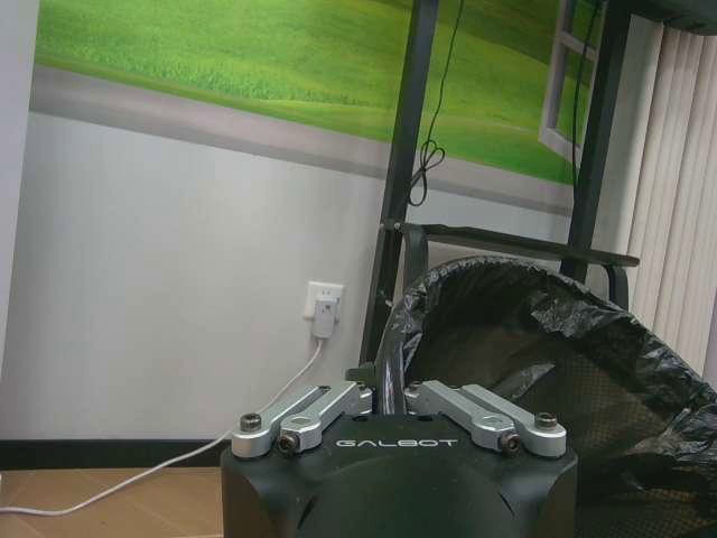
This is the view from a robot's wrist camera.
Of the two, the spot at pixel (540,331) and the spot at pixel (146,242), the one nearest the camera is the spot at pixel (540,331).
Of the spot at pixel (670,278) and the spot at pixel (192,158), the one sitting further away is the spot at pixel (670,278).
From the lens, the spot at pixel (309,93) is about 96 cm away.
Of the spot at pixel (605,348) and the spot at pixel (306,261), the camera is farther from the spot at pixel (306,261).
